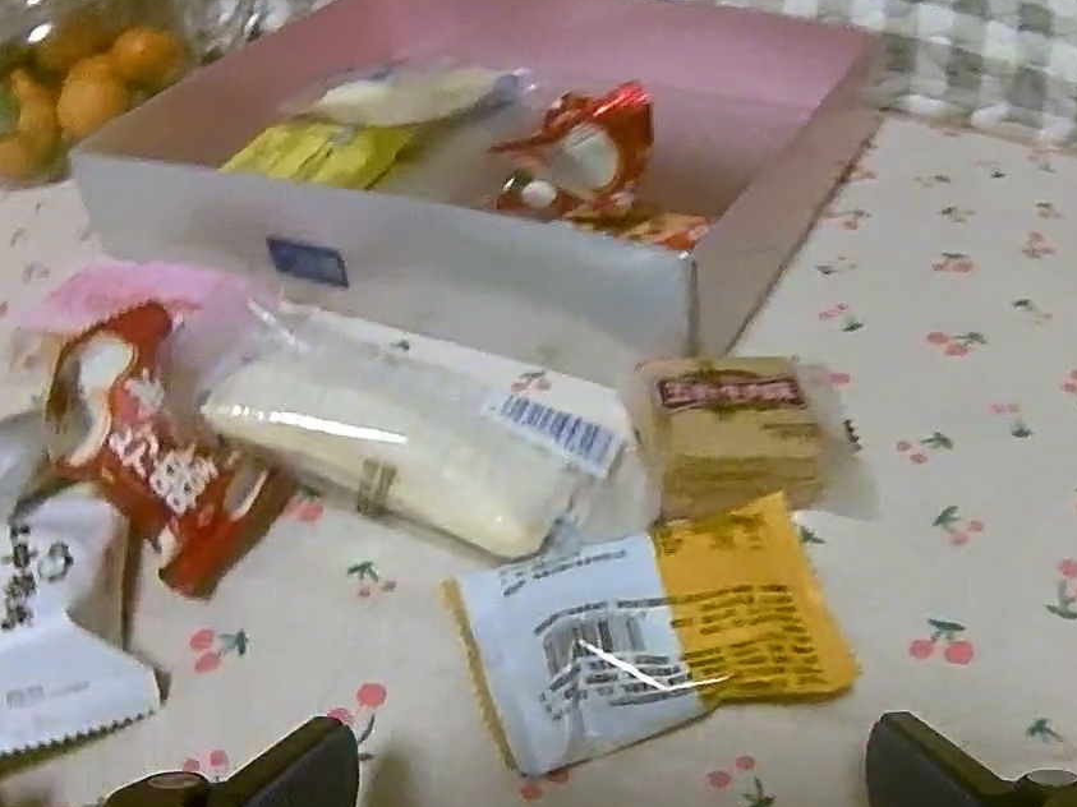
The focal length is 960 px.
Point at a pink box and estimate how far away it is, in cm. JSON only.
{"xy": [765, 104], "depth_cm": 37.6}
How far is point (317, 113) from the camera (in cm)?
32.7
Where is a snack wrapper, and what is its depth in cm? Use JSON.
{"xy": [595, 651], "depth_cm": 17.7}
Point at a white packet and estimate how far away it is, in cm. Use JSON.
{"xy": [21, 663], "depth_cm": 17.0}
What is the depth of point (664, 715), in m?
0.173
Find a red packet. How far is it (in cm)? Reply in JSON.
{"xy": [198, 496], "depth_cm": 20.5}
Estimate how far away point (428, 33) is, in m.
0.423
